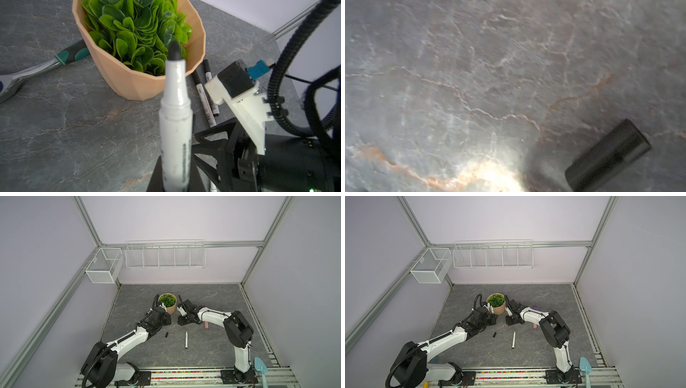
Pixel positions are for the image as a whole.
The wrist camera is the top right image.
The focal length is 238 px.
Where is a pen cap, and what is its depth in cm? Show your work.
Position in the image: (607, 157)
Endpoints: (569, 187), (640, 131)
Span in pixels = sqrt((640 - 569)^2 + (187 - 131)^2) = 90 px
Actual span ≈ 3.7 cm
Depth = focal length * actual span / span in pixels = 238 * 3.7 / 90 = 9.8 cm
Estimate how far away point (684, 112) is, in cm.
9.3
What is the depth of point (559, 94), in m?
0.108
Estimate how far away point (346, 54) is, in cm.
14.7
